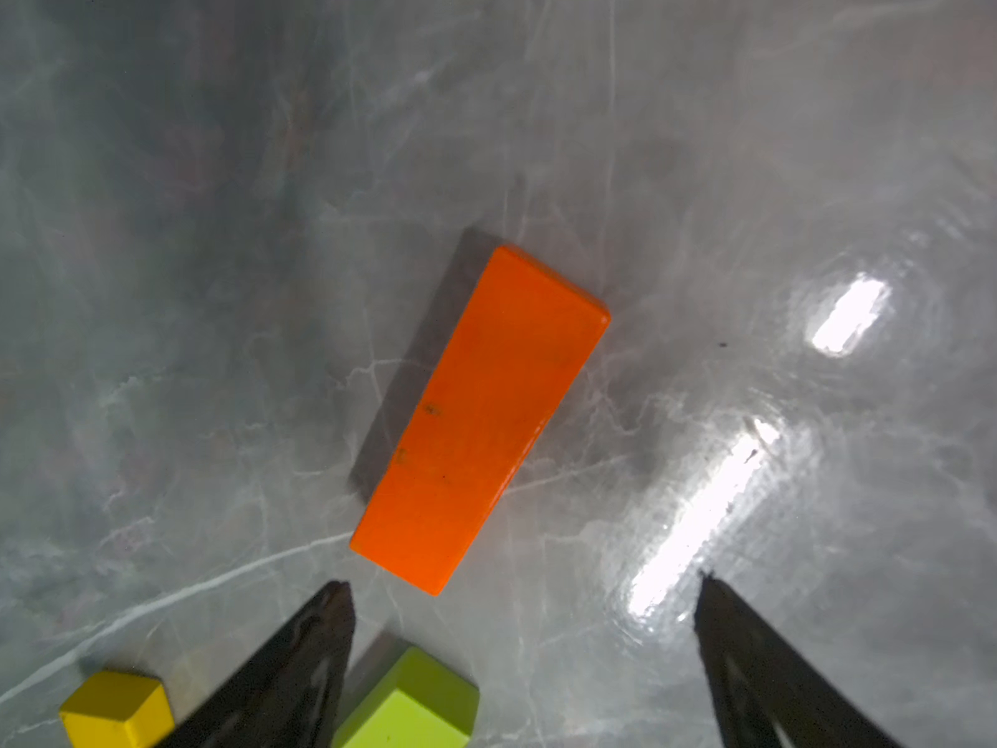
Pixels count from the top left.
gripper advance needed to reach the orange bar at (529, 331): 3 centimeters.
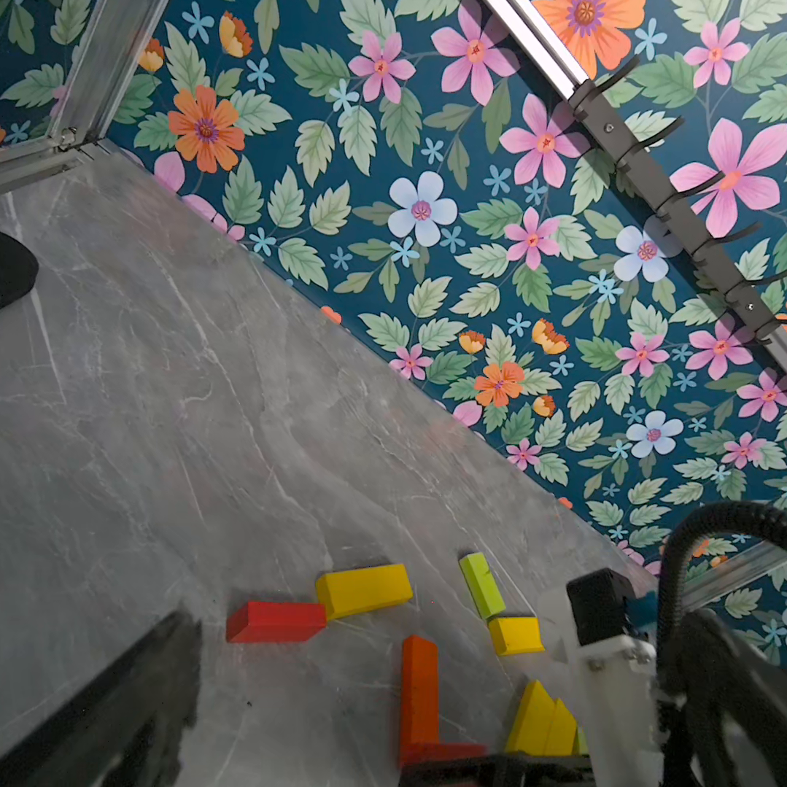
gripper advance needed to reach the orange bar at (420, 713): 16 centimeters.
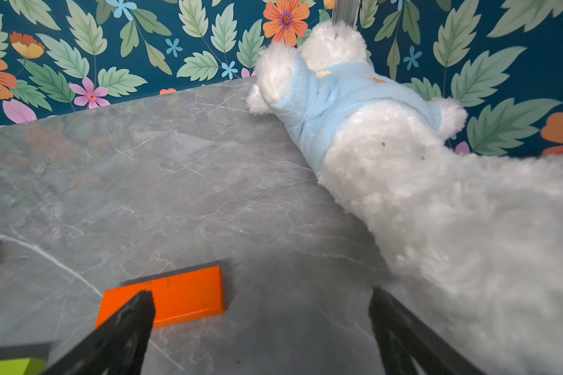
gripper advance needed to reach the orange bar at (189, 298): 5 centimeters.
